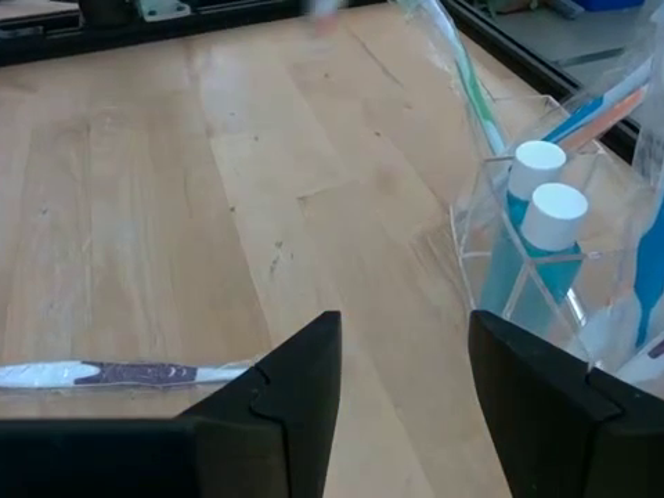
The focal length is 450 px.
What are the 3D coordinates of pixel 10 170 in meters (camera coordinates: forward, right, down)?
(0.362, -0.250, -0.061)

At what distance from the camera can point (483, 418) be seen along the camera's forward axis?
0.701 feet

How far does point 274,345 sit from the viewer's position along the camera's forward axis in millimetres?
248

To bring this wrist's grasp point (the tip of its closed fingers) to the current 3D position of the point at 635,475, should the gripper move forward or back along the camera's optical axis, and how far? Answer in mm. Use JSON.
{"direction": "back", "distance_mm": 60}

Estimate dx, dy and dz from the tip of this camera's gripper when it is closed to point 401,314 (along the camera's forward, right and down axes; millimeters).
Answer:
(148, 23, 19)

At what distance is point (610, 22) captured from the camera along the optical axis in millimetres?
2432

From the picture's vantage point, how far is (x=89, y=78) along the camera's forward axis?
0.457 m

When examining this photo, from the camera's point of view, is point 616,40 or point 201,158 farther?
point 616,40

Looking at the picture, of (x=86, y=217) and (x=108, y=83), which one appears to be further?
(x=108, y=83)

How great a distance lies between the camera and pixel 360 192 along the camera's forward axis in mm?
325

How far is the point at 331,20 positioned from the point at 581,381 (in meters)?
0.547

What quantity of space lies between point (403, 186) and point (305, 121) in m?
0.117

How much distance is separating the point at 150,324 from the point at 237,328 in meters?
0.051

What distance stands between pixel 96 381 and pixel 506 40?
45.8 centimetres

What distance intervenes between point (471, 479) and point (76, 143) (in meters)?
0.383

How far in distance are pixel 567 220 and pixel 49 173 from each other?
366mm

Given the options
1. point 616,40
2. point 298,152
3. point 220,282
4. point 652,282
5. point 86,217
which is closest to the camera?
point 652,282

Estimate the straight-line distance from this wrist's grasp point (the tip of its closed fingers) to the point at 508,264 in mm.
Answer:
119

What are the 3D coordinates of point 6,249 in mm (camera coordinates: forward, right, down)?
(306, -214, 1)

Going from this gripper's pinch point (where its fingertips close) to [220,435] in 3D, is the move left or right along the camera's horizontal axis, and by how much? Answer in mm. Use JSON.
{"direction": "left", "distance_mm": 28}

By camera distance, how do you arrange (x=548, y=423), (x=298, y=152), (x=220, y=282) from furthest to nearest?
1. (x=298, y=152)
2. (x=220, y=282)
3. (x=548, y=423)

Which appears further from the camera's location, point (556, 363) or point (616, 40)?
point (616, 40)

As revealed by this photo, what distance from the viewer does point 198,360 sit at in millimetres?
244

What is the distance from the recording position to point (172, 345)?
25.2 centimetres

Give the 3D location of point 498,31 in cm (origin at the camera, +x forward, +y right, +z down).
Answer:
(46.0, 17.6, -23.0)

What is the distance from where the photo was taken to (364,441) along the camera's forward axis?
21.0 centimetres

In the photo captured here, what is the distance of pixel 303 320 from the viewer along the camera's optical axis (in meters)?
0.257
